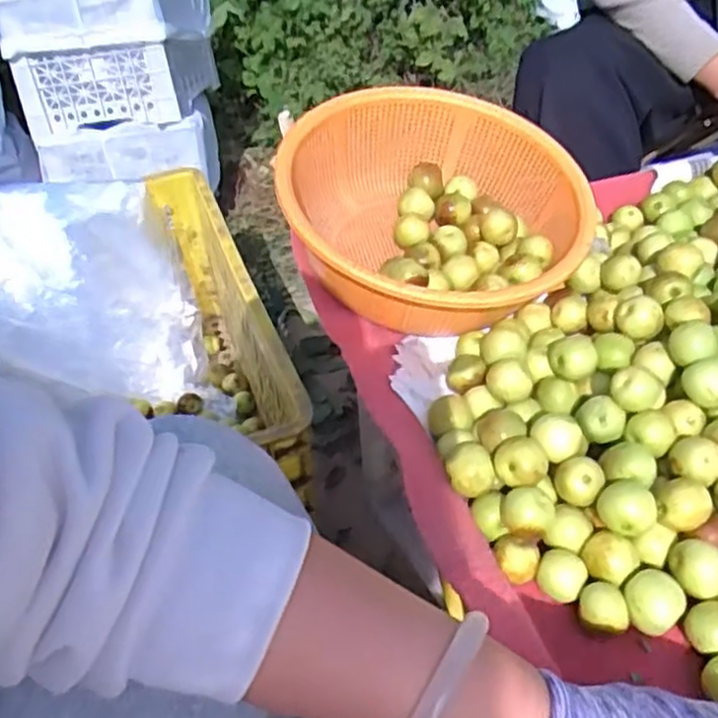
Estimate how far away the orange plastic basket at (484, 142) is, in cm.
65.6
